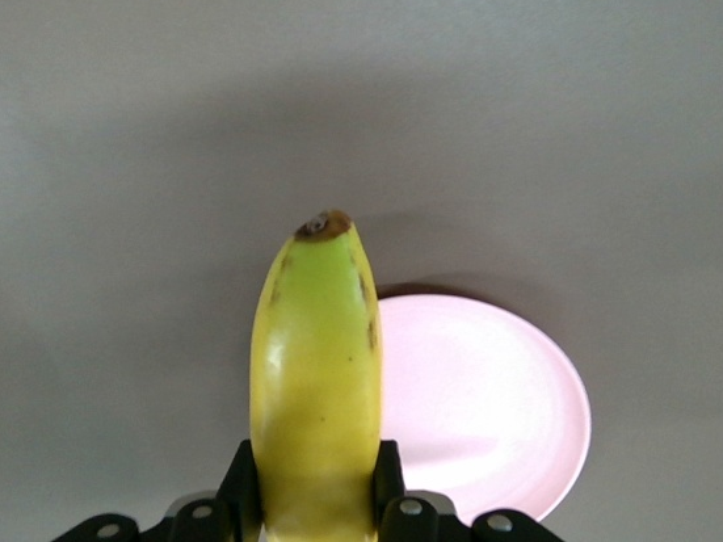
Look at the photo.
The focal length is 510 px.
**Question:** Please report the distance between the lens and pixel [473, 256].
**Answer:** 0.284 m from the camera.

**Question:** Need to know if pixel [390, 7] is further from the camera than pixel [64, 250].
**Answer:** no

**Question:** Pixel [452, 43] vs pixel [428, 396], which is nearer the lens?
**Answer:** Pixel [452, 43], it seems.

